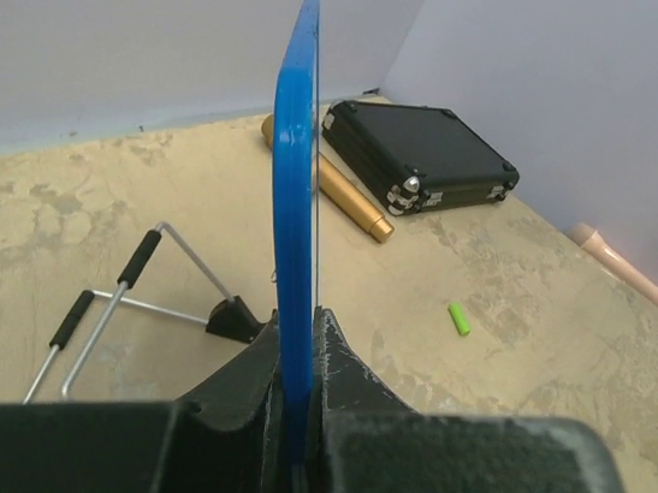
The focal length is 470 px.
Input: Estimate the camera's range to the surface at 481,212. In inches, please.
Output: About 30.6in.
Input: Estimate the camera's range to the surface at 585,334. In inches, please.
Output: About 25.0in.
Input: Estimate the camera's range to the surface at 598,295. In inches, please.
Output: About 29.0in.
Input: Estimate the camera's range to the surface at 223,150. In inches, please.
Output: About 23.8in.
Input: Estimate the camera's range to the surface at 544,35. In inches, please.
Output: About 31.7in.
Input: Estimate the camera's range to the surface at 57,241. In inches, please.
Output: About 16.0in.
